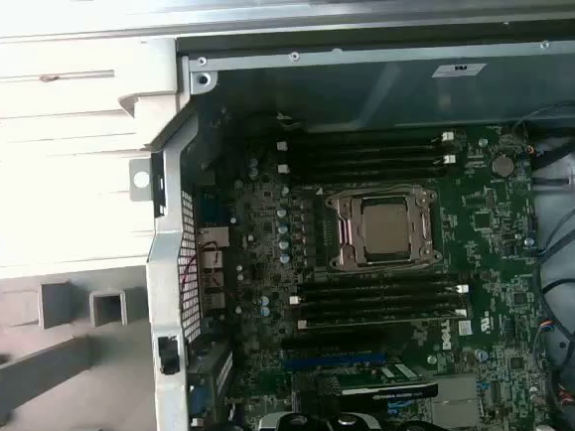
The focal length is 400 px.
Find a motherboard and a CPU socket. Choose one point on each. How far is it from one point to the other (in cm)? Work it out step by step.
Motherboard: at (369, 290), depth ≈ 35.4 cm
CPU socket: at (383, 222), depth ≈ 35.1 cm
Gap in the image plane ≈ 6.2 cm
Depth gap = 35.4 − 35.1 = 0.3 cm
Total distance = √(gap in the image plane² + depth gap²) = √(6.2² + 0.3²) = 6.2 cm
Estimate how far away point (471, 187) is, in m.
0.36
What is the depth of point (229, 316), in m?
0.35
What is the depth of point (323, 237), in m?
0.36
